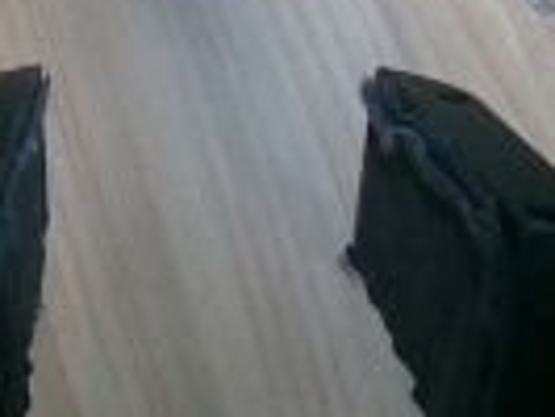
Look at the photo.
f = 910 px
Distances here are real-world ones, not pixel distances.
Straight-line distance, the spot at pixel (x=202, y=118) to the spot at pixel (x=256, y=64)? 1.8 centimetres
Depth of the spot at pixel (x=481, y=85) from the viewer? 21.2 centimetres
What is the distance between the spot at pixel (x=235, y=231) and the spot at pixel (x=123, y=248), measured point to point? 2.3 centimetres
Guess how far the spot at pixel (x=256, y=64) is from the lens. 19.7 centimetres
Report the point-to-point distance between the spot at pixel (x=552, y=60) and the spot at pixel (x=315, y=156). 6.4 centimetres
Estimate the camera's range to the spot at pixel (x=315, y=156). 19.5 centimetres
